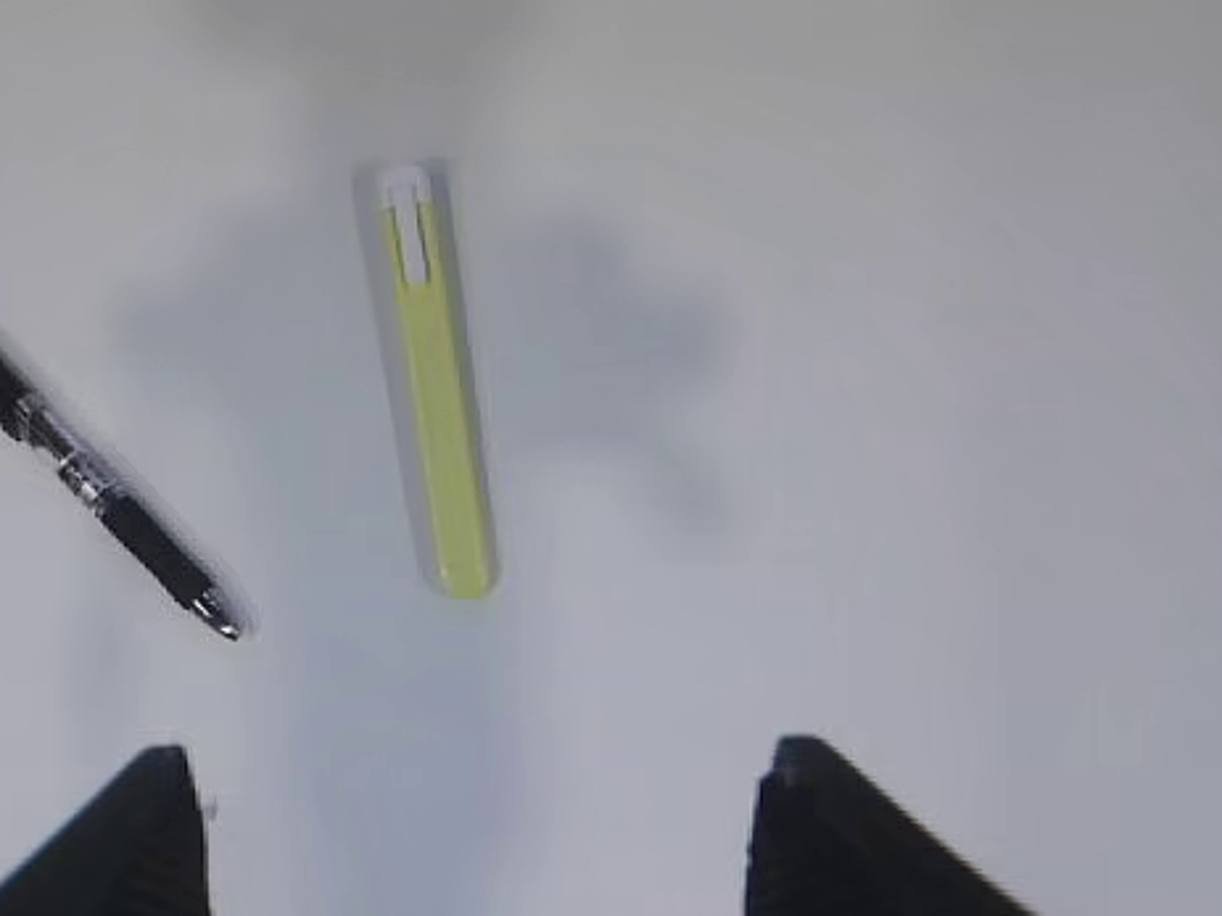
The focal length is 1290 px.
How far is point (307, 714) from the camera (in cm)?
38.3
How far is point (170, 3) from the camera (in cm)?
40.1
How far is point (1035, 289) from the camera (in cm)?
36.8
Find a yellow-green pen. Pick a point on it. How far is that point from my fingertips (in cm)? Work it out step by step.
Where the fingertips would meet: pixel (467, 777), depth ≈ 12.1 cm
Yellow-green pen: pixel (418, 252), depth ≈ 37.6 cm
Ahead = object depth - fingertip depth = 37.6 - 12.1 = 25.5 cm
Right of the fingertips ≈ -1.7 cm
Down from the fingertips ≈ -9.9 cm
Straight-line distance = sqrt(ahead^2 + right^2 + down^2) = sqrt(25.5^2 + (-1.7)^2 + (-9.9)^2) = 27.4 cm
